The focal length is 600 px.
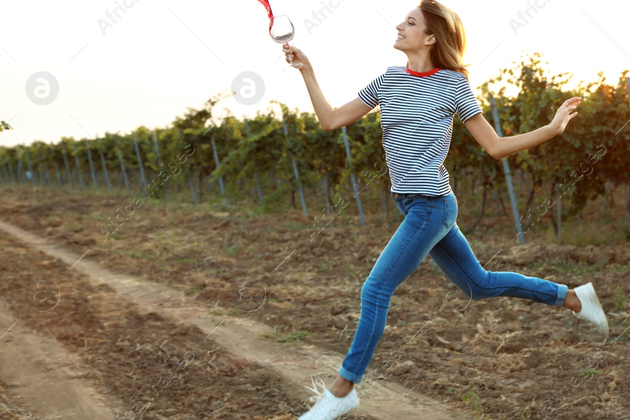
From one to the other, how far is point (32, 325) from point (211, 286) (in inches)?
71.8

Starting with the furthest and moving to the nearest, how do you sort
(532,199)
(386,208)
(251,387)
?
(386,208), (532,199), (251,387)

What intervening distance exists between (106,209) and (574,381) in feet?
49.5

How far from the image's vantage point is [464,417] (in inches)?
118

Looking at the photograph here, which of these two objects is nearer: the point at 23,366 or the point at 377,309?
the point at 377,309

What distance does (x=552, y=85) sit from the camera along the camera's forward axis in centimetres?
804

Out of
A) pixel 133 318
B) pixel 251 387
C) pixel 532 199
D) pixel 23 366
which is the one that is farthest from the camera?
pixel 532 199

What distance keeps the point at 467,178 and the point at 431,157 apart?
28.7ft

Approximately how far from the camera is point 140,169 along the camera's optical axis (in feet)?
73.6

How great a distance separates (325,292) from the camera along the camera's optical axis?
20.0ft

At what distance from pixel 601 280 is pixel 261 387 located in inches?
156

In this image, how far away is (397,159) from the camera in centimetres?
248

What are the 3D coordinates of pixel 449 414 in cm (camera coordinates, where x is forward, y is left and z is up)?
(305, -69, -104)

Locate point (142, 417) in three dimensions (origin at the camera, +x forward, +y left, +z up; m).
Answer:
(3.24, 0.90, -1.09)

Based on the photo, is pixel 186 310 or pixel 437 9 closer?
pixel 437 9

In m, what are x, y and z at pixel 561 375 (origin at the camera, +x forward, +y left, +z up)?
(3.44, -1.44, -0.97)

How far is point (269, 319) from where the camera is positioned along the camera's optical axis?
202 inches

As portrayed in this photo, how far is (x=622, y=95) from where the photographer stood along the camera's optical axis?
779 centimetres

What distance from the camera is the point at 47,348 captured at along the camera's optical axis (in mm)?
4594

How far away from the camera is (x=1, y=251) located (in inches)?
383

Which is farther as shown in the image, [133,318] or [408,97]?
[133,318]

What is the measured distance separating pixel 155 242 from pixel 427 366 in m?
7.01

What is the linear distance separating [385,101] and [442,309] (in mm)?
2993
